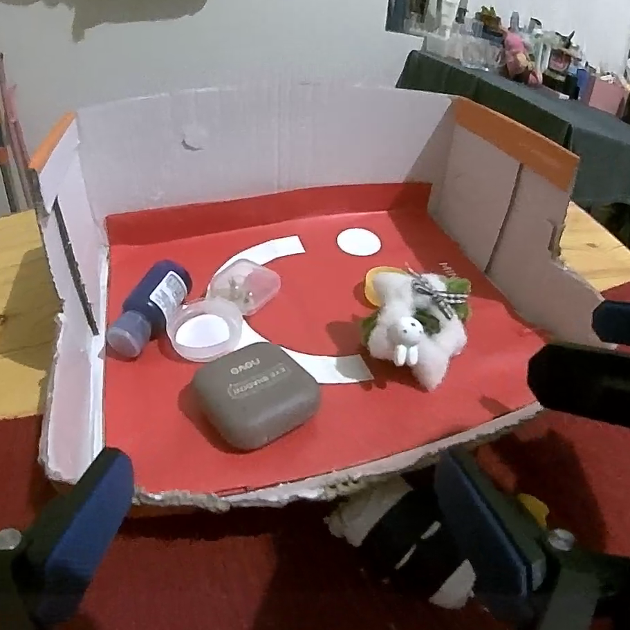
grip width for the grey case (cm) = 4.7
depth to the grey case (cm) = 17.7
camera depth of the box at (x=138, y=168) (cm) = 25.3
